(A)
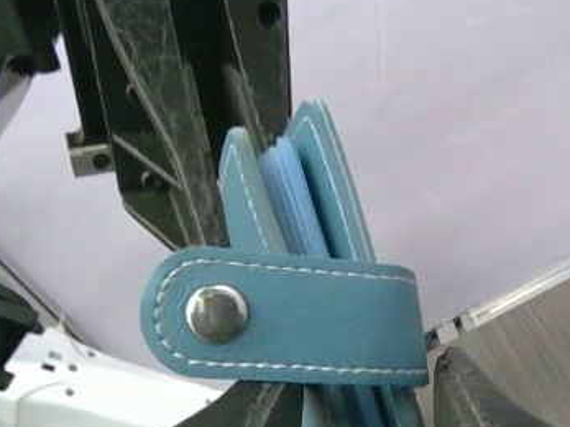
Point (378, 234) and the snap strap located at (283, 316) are 64cm apart.
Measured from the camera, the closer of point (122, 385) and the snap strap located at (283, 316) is the snap strap located at (283, 316).
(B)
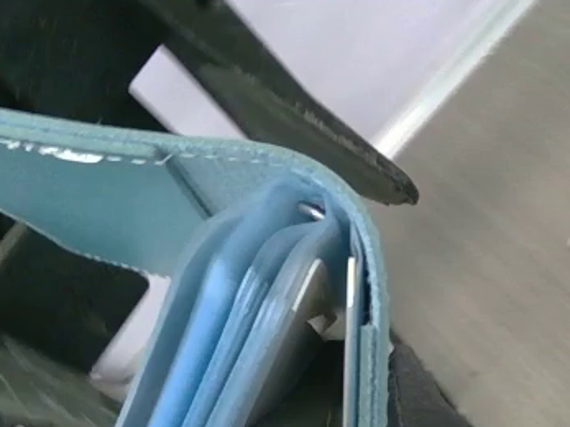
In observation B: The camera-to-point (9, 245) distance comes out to 21cm.
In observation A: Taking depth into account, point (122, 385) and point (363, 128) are 36cm apart.
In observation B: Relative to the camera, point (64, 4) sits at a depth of 21cm.
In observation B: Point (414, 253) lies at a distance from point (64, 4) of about 51cm.
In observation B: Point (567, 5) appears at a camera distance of 68cm.
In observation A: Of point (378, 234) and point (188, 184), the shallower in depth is point (188, 184).
